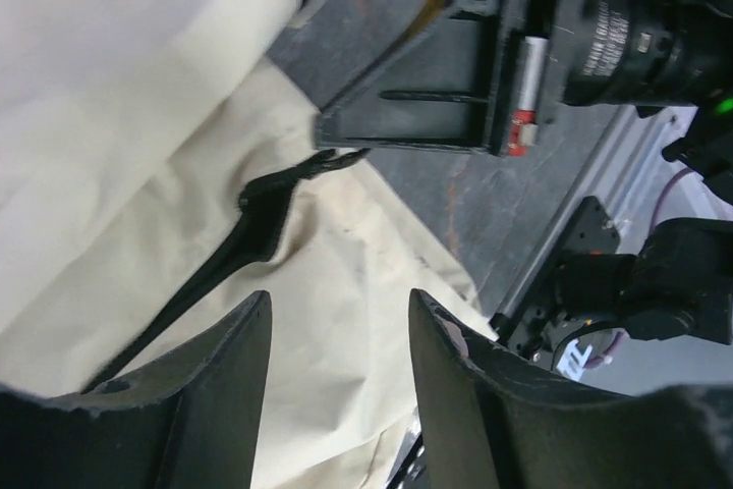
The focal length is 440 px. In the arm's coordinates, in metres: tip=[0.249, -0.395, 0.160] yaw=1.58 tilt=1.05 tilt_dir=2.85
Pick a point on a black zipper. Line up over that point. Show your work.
Black zipper: at (258, 219)
Going straight down, the gripper lands at: (257, 296)
Error right in the picture ≈ 0.001 m
Error up in the picture ≈ 0.042 m
Picture right, in the arm's axes = (cos(yaw), sin(yaw)) = (cos(1.58), sin(1.58)) = (-0.009, 1.000)
Picture up, in the arm's axes = (-sin(yaw), cos(yaw)) = (-1.000, -0.009)
Move = error right * picture right + error up * picture up = 0.001 * (-0.009, 1.000) + 0.042 * (-1.000, -0.009) = (-0.042, 0.001) m
Target = tip + move = (0.249, -0.395) + (-0.042, 0.001) = (0.207, -0.394) m
Length of the move = sqrt((-0.042)^2 + 0.001^2) = 0.042 m
Already lined up (within 0.02 m)? 0.042 >= 0.02, so no
